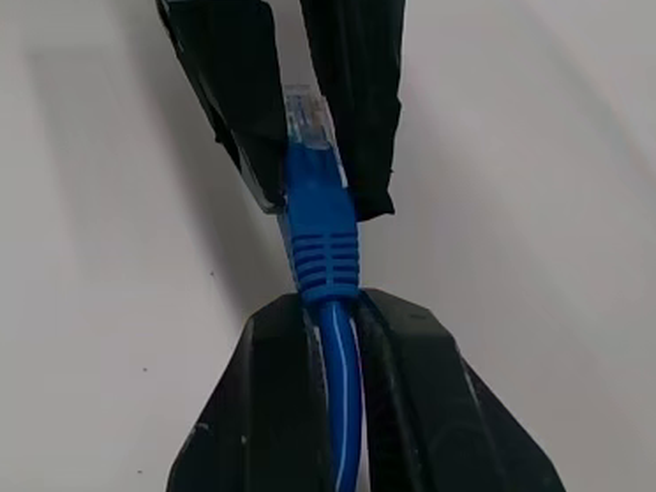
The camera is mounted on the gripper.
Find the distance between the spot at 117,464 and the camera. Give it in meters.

0.138 m.

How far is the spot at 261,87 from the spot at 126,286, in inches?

2.9 in.

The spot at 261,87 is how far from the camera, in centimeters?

10.7 cm.

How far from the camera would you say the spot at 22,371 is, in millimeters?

143 mm.

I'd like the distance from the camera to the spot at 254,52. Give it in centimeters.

10.7 cm.

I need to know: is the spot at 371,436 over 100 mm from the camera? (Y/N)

N.

